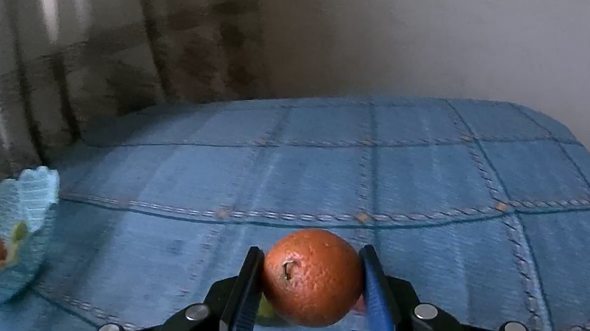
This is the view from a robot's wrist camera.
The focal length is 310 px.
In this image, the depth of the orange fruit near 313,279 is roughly 95 mm.
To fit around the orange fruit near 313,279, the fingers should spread 35 mm.
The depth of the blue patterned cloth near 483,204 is 242 mm.
